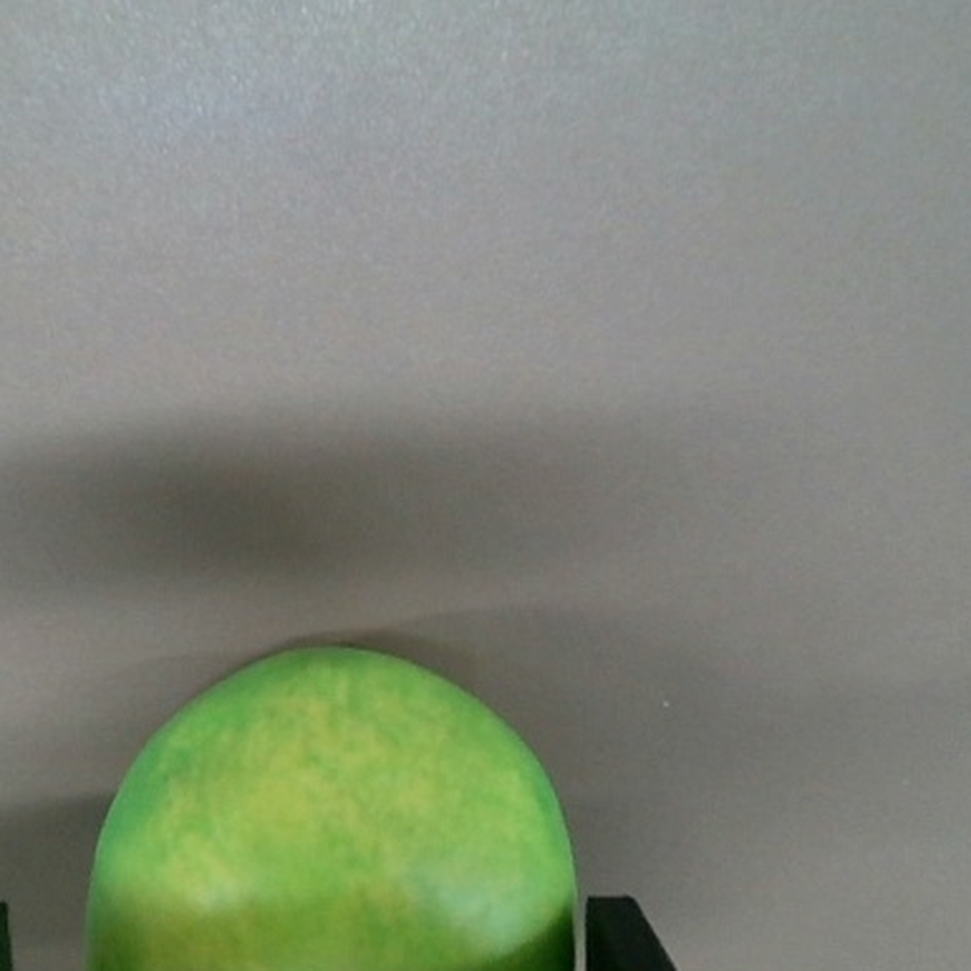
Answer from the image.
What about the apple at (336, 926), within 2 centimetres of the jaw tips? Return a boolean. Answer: false
